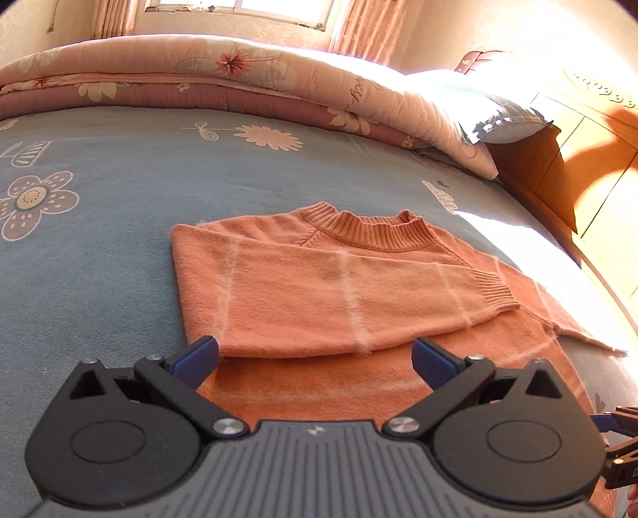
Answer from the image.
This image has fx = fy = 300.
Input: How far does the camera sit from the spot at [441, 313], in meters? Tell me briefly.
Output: From where the picture was taken, the spot at [441, 313] is about 0.302 m away.
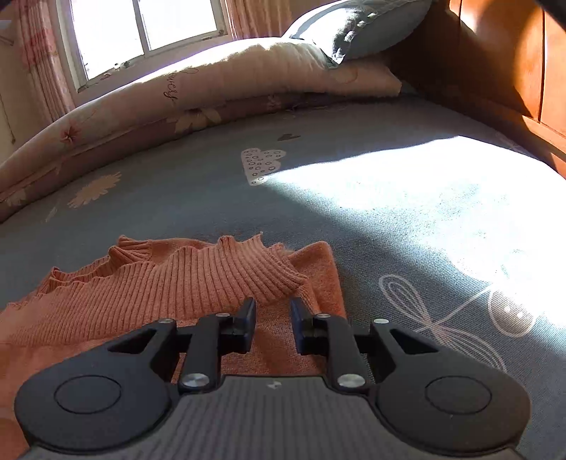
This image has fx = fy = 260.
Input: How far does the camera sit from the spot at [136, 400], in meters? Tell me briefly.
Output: From where the picture was taken, the spot at [136, 400] is about 0.044 m away.
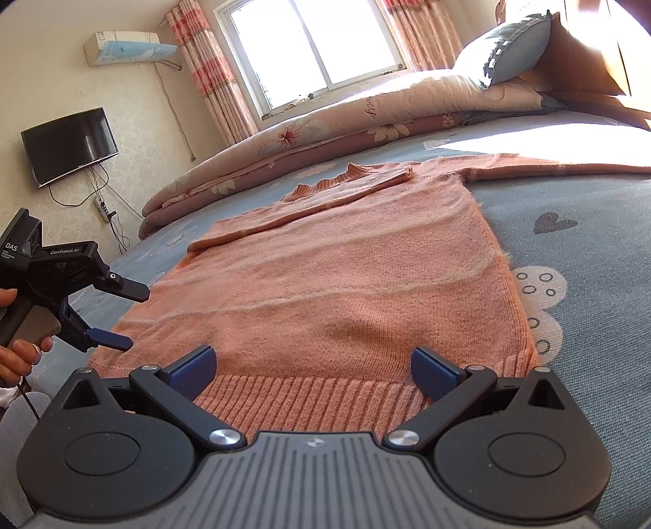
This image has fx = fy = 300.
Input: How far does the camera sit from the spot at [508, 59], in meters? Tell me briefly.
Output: From where the picture was taken, the spot at [508, 59] is about 0.605 m away.
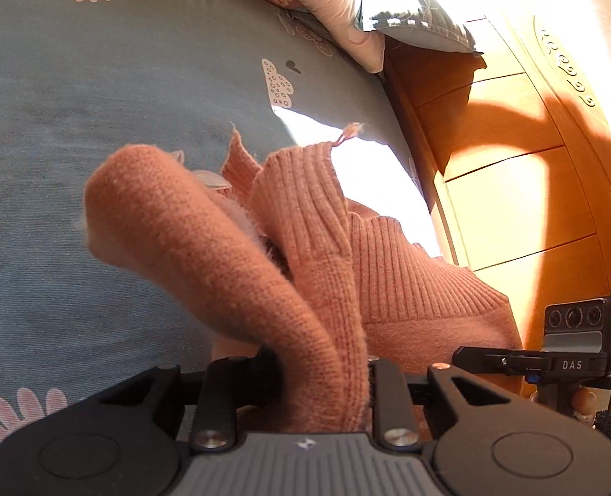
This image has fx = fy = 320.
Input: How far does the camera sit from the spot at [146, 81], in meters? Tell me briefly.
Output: From where the picture was taken, the spot at [146, 81] is about 0.307 m away.
